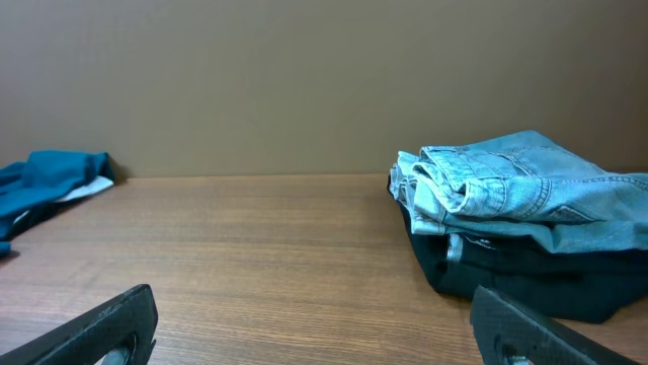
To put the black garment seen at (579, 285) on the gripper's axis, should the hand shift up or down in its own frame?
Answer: down
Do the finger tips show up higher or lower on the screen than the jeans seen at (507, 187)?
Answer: lower
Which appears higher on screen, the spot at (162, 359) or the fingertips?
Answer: the fingertips
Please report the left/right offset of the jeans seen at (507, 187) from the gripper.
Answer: right by 18.5cm
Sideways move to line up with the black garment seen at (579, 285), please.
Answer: right by 24.7cm
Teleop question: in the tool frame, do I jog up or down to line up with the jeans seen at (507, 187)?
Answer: down
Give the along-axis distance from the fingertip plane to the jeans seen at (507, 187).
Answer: about 22.3cm
